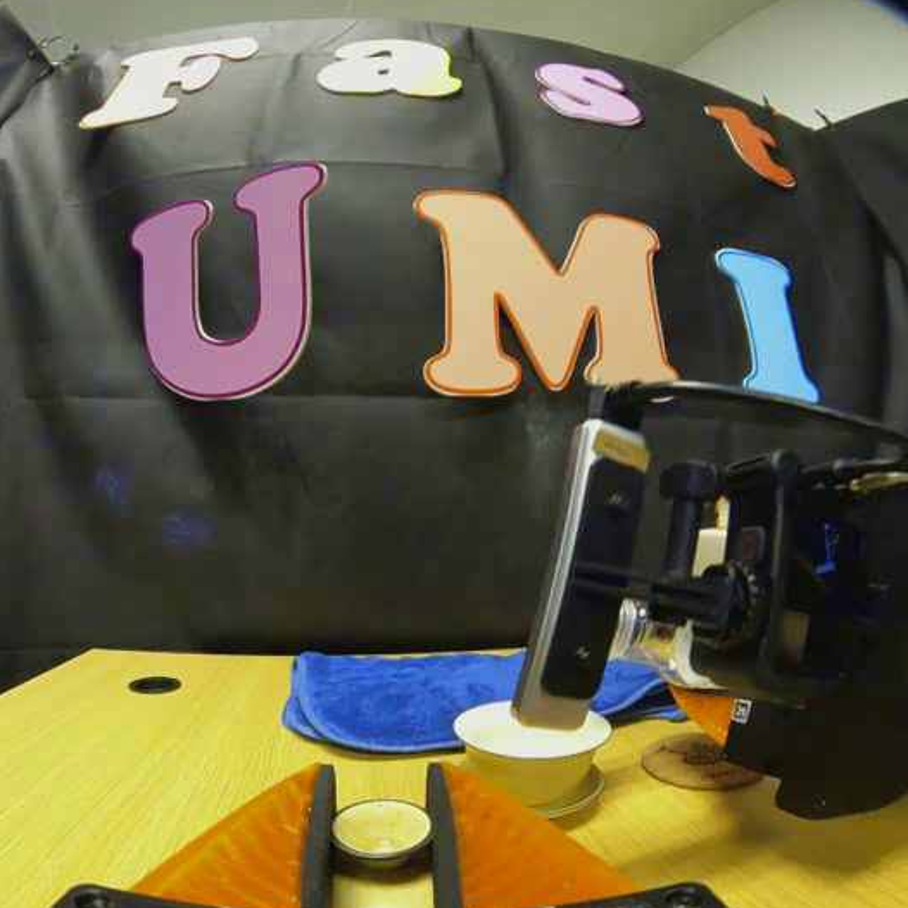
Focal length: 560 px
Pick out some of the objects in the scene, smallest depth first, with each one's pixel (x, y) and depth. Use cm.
1. brown round coaster: [682, 760], 29.8 cm
2. blue towel: [411, 705], 38.9 cm
3. orange letter M: [492, 264], 56.8 cm
4. purple letter U: [194, 365], 57.0 cm
5. blue letter I: [760, 282], 60.7 cm

